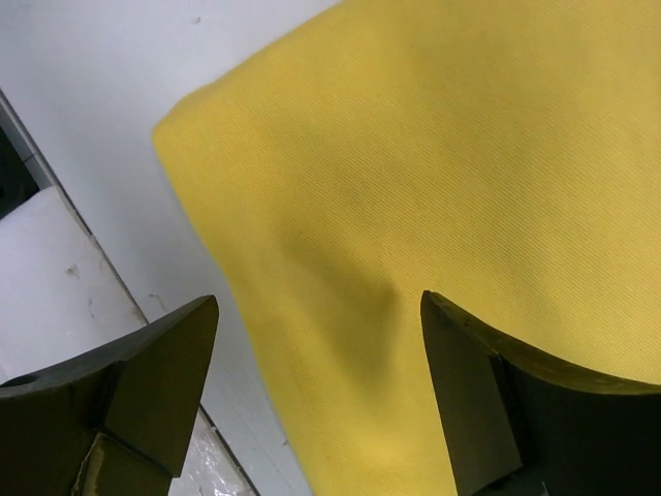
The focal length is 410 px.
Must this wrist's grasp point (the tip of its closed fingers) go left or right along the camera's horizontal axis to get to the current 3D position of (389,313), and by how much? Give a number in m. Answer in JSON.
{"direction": "right", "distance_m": 0.030}

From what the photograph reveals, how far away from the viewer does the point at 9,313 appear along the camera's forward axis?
0.760ft

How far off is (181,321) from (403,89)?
0.122 m

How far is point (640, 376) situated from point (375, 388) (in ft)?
0.362

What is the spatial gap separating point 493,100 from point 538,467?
0.467ft

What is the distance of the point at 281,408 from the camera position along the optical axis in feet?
0.684

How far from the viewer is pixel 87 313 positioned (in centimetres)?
22.7

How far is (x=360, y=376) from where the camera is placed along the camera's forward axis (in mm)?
188

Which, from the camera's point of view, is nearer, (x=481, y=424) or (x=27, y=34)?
(x=481, y=424)

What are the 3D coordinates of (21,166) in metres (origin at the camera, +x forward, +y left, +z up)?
(0.230, 0.177, 0.048)

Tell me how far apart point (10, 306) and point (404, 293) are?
223mm

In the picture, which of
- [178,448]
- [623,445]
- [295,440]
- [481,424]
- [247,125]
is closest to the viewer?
[623,445]

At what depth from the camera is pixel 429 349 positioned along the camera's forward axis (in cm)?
14.4

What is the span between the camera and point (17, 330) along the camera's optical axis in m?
0.231

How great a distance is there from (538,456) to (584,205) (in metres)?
0.133

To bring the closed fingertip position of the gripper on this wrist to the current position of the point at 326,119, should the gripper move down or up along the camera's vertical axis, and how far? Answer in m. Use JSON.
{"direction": "up", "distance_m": 0.073}

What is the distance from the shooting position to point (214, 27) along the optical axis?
0.721 feet

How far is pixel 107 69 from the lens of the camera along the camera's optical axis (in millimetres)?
226

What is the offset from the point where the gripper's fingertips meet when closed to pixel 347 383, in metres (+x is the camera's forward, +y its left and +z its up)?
(0.041, -0.012, -0.043)

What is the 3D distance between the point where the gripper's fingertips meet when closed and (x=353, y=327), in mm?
40

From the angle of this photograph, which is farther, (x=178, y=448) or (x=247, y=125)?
(x=247, y=125)

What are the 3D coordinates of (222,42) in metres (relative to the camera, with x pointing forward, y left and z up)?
(0.219, 0.060, 0.113)

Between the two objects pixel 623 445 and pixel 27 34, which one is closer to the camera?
pixel 623 445

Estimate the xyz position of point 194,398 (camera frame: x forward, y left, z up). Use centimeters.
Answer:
(12.7, 4.3, -4.6)

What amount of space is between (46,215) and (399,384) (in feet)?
0.701

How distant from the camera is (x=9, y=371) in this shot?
231mm

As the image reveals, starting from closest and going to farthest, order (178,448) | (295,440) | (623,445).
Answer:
(623,445)
(178,448)
(295,440)
